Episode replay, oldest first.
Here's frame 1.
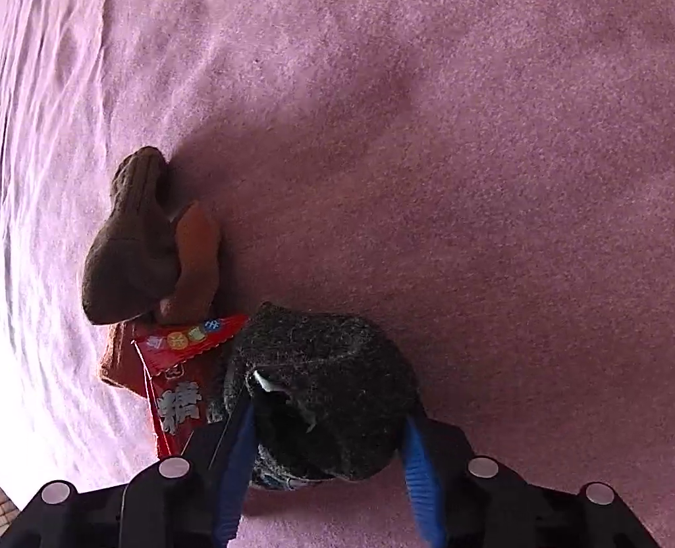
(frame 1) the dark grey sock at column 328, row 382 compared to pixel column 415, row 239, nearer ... The dark grey sock at column 328, row 382.
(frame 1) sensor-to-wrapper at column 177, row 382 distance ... 13.4 cm.
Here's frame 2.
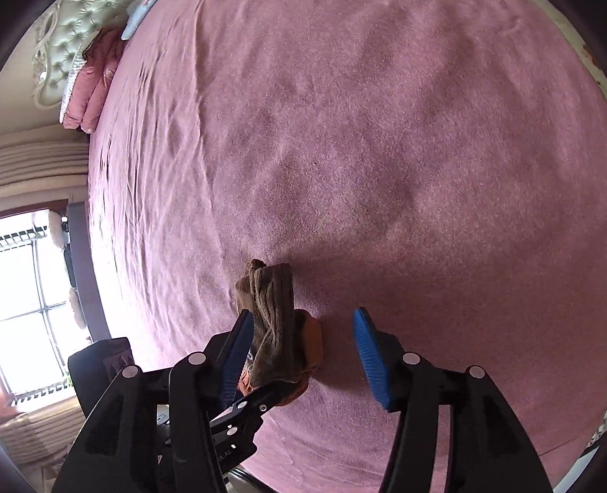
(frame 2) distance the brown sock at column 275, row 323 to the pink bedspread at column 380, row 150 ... 12.1 cm.
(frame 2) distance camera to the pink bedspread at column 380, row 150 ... 12.9 cm.
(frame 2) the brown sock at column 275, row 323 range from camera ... 13.2 cm.
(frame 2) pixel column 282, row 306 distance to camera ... 13.5 cm.
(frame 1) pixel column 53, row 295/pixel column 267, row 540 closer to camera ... Pixel column 267, row 540.
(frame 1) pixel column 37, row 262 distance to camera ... 28.4 cm.
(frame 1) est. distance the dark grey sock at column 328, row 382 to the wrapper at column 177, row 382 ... 6.5 cm.
